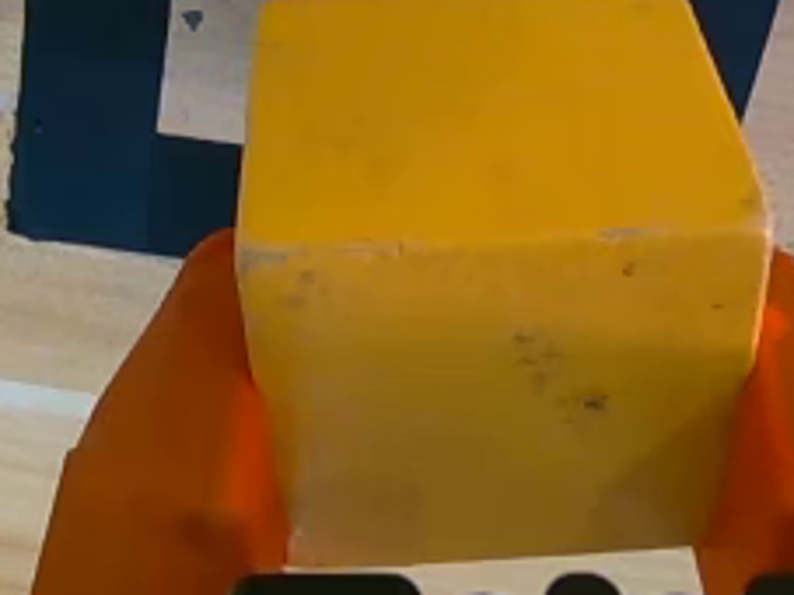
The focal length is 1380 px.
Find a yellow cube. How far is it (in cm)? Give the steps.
Pixel: (501, 190)
Opposite edges: (243, 285), (767, 255)
Apparent size = √((767 - 243)² + (285 - 255)²) = 525 px
Actual size ≈ 4.2 cm
Depth = focal length · actual size / apparent size = 1380 · 4.2 / 525 = 11.0 cm
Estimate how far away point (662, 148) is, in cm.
11.6
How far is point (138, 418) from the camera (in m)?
0.11
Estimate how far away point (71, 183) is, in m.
0.20
